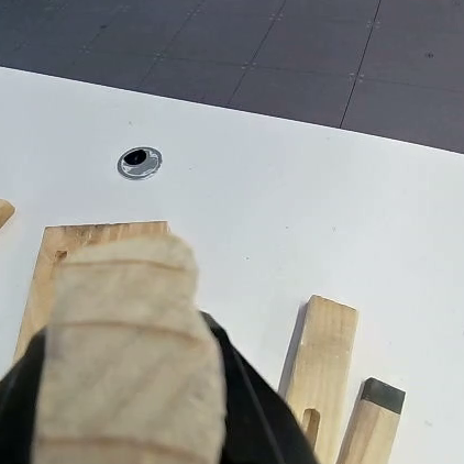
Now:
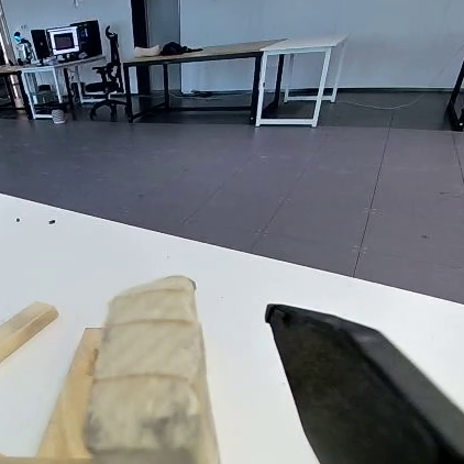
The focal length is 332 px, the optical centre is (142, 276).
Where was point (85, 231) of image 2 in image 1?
[29, 96]
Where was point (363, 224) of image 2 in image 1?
[364, 43]
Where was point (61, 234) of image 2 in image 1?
[1, 104]
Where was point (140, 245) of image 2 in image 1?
[96, 111]
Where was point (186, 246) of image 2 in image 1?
[150, 107]
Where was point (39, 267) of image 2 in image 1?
out of view
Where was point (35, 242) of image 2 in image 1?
out of view
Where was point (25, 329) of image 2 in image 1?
out of view
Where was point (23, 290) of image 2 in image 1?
out of view
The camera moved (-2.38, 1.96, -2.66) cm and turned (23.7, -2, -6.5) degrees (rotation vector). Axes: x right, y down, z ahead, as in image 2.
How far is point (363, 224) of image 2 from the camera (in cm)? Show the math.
Same point in image 1: (364, 43)
Lens distortion: small
Corrected for the turn = (364, 43) rotated by (-23.7, 2, 6.5) degrees = (359, 228)
Disparity in x = 359 − 363 = -4 px, too small to triangulate
Estimated depth ≈ 147.7 cm
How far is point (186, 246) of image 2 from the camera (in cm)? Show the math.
Same point in image 1: (150, 107)
Lens distortion: small
Corrected for the turn = (150, 107) rotated by (-23.7, 2, 6.5) degrees = (170, 259)
Disparity in x = 170 − 186 = -16 px
Pixels from centre = 170 − 142 = 28 px
Depth = (focal length × move right − pixels from centre × move ahead) ÷ disparity = (332 × (-2.38) − 28 × (-2.66)) ÷ (-16) = (-790.16 − (-74.48)) ÷ (-16) = -715.68 ÷ (-16) = 44.7 cm
